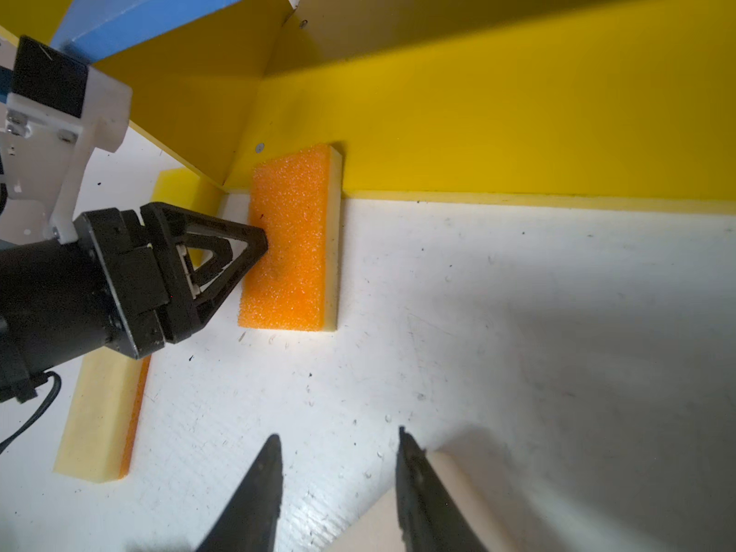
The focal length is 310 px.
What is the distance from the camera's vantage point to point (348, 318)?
199 millimetres

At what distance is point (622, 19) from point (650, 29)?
15mm

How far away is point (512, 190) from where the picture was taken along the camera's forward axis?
0.173 metres

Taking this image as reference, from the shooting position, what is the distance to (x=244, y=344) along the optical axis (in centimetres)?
22.4

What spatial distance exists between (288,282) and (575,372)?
0.520ft

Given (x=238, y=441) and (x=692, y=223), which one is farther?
(x=238, y=441)

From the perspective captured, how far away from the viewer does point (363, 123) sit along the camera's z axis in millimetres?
225

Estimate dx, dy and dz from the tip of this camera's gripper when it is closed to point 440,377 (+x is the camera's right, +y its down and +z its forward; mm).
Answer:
(48, 1, 75)

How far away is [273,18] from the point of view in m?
0.289

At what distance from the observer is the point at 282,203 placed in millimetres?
216

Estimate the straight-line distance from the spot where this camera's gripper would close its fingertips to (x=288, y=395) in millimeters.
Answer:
115

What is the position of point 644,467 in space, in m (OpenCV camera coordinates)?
(0.108, 0.070, 0.134)

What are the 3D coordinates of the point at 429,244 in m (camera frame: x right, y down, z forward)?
(0.036, -0.018, 0.193)

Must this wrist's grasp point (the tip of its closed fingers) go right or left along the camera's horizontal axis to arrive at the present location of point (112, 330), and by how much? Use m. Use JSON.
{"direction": "left", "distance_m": 0.120}

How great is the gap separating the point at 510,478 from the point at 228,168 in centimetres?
28.9

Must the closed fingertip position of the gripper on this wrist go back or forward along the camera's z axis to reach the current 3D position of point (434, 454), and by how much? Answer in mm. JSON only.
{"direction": "forward", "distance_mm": 64}

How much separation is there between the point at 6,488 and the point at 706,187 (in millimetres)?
586

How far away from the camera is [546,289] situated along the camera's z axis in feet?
0.535

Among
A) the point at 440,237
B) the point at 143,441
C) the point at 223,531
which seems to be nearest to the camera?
the point at 223,531

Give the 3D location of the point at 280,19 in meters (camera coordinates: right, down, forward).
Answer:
(-0.089, -0.240, 0.298)

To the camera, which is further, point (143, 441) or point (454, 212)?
point (143, 441)

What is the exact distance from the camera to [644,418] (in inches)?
5.43

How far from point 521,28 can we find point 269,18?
226 millimetres

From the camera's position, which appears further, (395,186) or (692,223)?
(395,186)

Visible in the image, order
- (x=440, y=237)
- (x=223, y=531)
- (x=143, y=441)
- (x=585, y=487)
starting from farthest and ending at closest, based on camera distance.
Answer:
(x=143, y=441), (x=440, y=237), (x=585, y=487), (x=223, y=531)

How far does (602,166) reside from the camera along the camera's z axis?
0.159 meters

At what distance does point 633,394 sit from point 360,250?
0.148m
